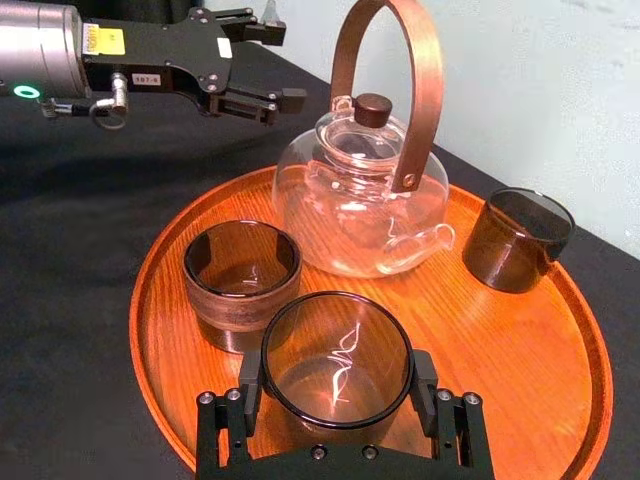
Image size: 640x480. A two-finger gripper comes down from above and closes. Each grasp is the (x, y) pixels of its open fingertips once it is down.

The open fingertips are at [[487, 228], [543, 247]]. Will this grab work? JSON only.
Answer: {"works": false, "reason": "too_narrow"}

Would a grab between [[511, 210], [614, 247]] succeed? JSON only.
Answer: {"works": false, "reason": "slips"}

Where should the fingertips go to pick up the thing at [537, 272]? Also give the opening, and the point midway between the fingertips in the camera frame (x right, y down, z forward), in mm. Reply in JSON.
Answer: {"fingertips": [[464, 218], [571, 264]], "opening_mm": 86, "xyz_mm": [156, -5, 316]}

